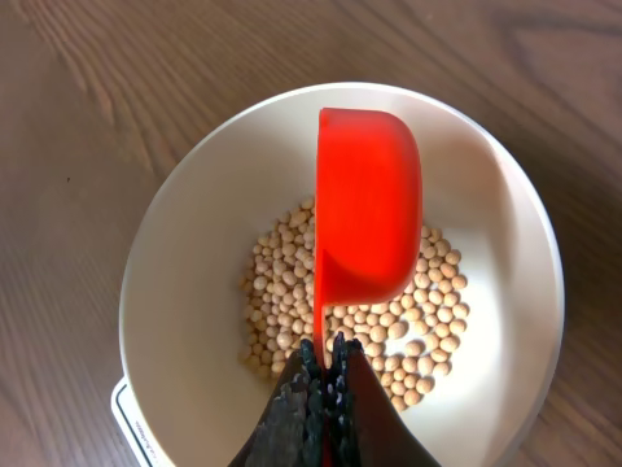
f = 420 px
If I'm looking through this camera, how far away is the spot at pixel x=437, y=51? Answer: 29 centimetres.
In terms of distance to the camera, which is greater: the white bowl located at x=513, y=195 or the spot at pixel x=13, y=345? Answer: The spot at pixel x=13, y=345.
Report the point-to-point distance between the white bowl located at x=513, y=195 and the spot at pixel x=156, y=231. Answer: 15 centimetres.
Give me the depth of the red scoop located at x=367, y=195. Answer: 10 centimetres.
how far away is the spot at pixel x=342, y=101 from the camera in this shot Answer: 18 centimetres.
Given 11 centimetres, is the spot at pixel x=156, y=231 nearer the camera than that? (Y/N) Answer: N.
